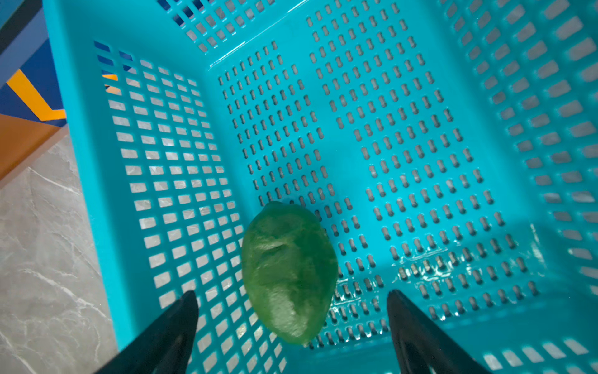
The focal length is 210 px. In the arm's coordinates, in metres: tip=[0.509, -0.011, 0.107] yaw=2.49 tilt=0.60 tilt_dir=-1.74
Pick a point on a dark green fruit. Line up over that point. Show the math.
Dark green fruit: pixel (288, 272)
Spot straight below the gripper: (306, 273)
Offset right in the picture ≈ -0.010 m
Offset up in the picture ≈ 0.001 m
Picture right, in the arm's axes = (cos(yaw), sin(yaw)) = (cos(2.49), sin(2.49)) = (-0.795, 0.606)
Picture up, in the arm's axes = (-sin(yaw), cos(yaw)) = (-0.606, -0.795)
Move = offset right × picture right + offset up × picture up = -0.010 × (-0.795, 0.606) + 0.001 × (-0.606, -0.795) = (0.007, -0.007) m
New position = tip + move = (0.509, -0.011) + (0.007, -0.007) = (0.516, -0.018) m
Distance to move = √(0.007² + (-0.007)²) = 0.010 m
Lined up already (within 0.02 m)? 0.010 < 0.02, so yes
